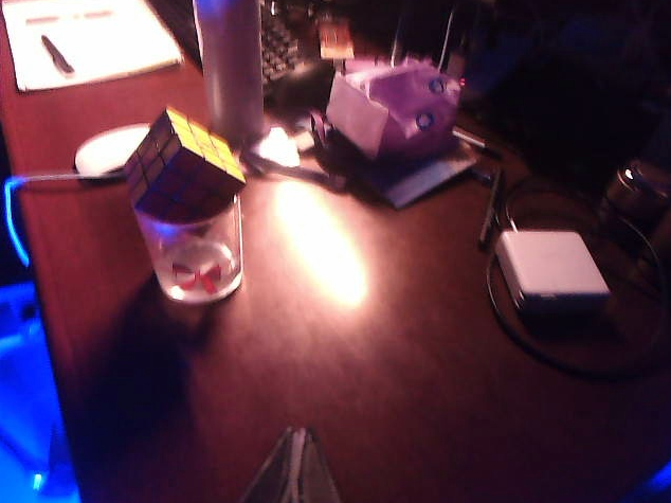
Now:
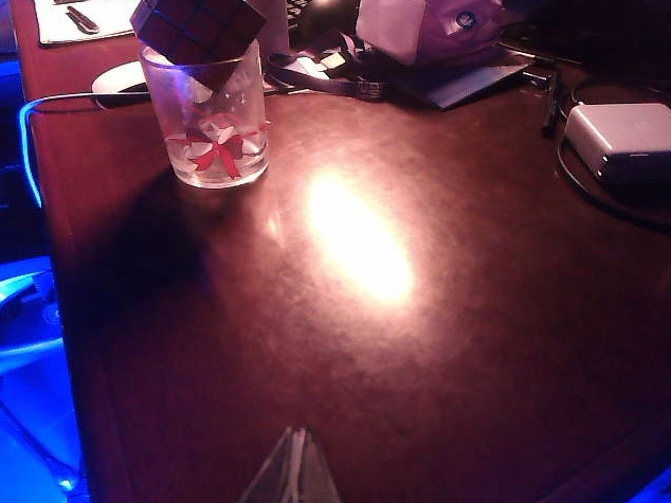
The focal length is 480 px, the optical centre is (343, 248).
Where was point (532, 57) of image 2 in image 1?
[482, 148]
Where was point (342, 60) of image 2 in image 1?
[312, 142]
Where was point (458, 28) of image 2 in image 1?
[417, 129]
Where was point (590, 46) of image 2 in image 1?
[533, 139]
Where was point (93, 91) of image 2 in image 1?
[78, 170]
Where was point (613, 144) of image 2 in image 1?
[528, 281]
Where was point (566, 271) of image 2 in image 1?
[476, 408]
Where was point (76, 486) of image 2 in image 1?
[49, 479]
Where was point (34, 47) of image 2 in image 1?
[12, 94]
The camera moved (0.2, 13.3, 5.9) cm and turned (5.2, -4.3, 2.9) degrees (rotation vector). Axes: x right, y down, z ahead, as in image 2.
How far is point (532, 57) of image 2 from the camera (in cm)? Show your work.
In image 1: (482, 148)
Lens distortion: small
Corrected for the turn = (482, 148) rotated by (-5.2, 4.3, -2.9) degrees = (515, 183)
Parallax in y = 183 − 57 = 126 px
Pixels from centre = 183 − 248 = -65 px
Depth = (focal length × move down − pixels from centre × move ahead) ÷ parallax = (480 × 13.3 − (-65) × 5.9) ÷ 126 = (6384 − (-383.5)) ÷ 126 = 6767.5 ÷ 126 = 53.7 cm
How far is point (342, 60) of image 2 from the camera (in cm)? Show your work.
In image 1: (312, 142)
Lens distortion: small
Corrected for the turn = (312, 142) rotated by (-5.2, 4.3, -2.9) degrees = (344, 188)
Parallax in y = 188 − 60 = 128 px
Pixels from centre = 188 − 248 = -60 px
Depth = (focal length × move down − pixels from centre × move ahead) ÷ parallax = (480 × 13.3 − (-60) × 5.9) ÷ 128 = (6384 − (-354)) ÷ 128 = 6738 ÷ 128 = 52.6 cm
